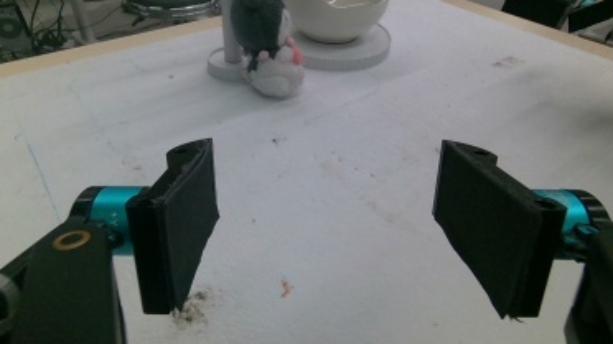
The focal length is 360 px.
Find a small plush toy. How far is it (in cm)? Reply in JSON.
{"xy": [272, 69], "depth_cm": 34.2}
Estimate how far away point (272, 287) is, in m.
0.21
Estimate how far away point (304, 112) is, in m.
0.35
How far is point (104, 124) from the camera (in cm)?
31.9
